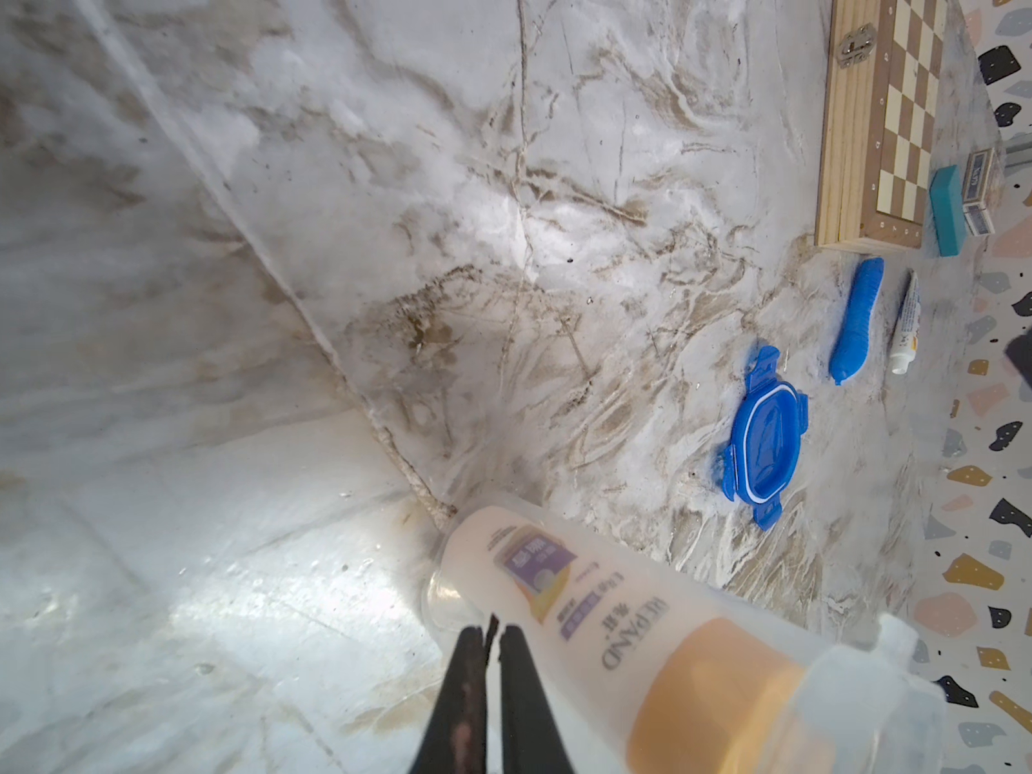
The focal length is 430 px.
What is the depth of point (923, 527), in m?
0.586
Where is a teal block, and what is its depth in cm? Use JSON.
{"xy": [945, 184], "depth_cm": 44.4}
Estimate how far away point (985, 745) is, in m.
0.552
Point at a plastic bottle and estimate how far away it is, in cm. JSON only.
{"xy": [696, 681], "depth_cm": 8.9}
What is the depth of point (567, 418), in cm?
21.3
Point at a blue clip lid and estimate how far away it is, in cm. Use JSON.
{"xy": [773, 415], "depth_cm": 31.8}
